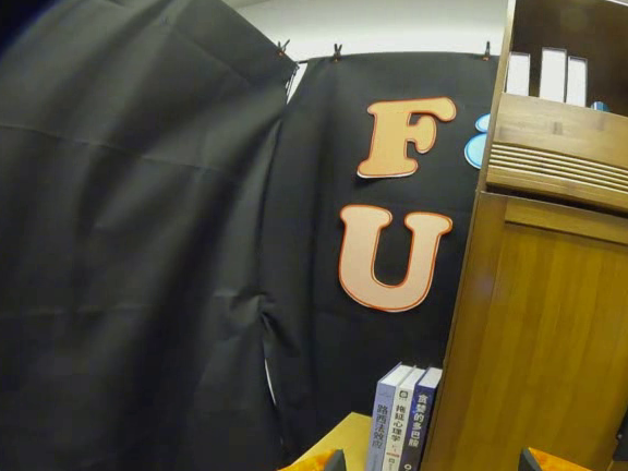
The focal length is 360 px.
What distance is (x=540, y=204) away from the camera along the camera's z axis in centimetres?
32.1

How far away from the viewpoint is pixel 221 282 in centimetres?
100.5

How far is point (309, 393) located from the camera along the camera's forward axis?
106.0 cm

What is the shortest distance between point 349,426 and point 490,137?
0.835 meters

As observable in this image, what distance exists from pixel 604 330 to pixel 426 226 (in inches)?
27.07

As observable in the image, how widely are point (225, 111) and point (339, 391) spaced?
1040 mm

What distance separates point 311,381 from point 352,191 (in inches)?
27.67

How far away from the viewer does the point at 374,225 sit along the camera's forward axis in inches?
39.66

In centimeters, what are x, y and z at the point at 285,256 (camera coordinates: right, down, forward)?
(-9.3, 7.4, 111.1)

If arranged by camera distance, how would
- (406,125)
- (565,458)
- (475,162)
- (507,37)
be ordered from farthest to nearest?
(406,125)
(475,162)
(507,37)
(565,458)

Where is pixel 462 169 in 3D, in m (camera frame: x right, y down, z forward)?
(0.409, -0.226, 0.919)

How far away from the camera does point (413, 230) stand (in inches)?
37.50

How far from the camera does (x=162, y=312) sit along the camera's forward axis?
819mm

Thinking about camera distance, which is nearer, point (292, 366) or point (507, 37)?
point (507, 37)

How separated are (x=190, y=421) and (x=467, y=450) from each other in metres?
0.817

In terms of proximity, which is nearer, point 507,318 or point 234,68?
point 507,318

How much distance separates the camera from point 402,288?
3.103 feet

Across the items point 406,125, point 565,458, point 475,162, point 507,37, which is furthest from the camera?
point 406,125

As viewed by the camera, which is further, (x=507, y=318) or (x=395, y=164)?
(x=395, y=164)

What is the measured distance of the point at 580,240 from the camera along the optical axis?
295 mm

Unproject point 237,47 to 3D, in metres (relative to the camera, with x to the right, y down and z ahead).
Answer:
(-0.304, -0.668, 0.949)

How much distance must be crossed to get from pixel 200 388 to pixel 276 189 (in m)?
0.727

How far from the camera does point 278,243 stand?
1.118m
